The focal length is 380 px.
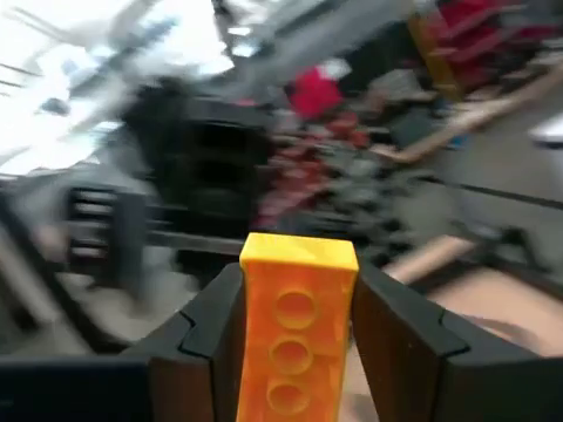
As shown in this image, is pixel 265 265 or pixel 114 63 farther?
pixel 114 63

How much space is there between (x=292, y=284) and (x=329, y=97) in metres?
2.495

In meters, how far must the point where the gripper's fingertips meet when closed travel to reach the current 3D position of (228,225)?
0.141

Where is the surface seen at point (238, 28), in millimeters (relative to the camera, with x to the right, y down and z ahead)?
(-470, -1977, 4101)

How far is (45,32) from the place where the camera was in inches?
134.91

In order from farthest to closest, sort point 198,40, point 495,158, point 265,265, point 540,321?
point 198,40, point 495,158, point 540,321, point 265,265

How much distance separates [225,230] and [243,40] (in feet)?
14.211

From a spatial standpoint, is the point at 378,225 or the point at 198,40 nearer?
the point at 378,225

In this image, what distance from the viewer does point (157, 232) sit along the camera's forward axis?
22.8 cm

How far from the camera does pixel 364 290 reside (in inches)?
3.57

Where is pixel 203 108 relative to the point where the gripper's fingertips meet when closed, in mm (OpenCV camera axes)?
(-56, -87, 138)

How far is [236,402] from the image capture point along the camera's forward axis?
0.083 m

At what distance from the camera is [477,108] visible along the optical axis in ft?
8.100

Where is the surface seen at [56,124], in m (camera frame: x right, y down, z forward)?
(-2.357, -0.903, 3.832)

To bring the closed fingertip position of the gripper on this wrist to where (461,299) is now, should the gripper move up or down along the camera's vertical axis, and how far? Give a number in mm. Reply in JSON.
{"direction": "down", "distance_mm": 138}

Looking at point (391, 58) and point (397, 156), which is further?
point (391, 58)

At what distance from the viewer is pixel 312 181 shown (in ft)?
8.171

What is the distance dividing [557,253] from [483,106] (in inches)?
38.37

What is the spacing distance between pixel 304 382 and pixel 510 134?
4.803m

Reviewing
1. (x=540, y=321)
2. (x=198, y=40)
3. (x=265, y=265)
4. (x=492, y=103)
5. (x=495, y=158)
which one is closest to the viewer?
(x=265, y=265)

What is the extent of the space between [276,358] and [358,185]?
2443 millimetres

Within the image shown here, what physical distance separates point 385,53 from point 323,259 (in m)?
4.444

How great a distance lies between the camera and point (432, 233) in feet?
9.973

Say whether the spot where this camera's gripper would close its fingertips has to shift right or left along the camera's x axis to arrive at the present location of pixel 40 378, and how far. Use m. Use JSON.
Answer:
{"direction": "left", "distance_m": 0.026}

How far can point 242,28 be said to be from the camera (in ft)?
13.488

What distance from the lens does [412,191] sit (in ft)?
13.817

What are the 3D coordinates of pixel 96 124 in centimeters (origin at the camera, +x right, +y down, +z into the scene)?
(-197.7, -92.0, 394.0)
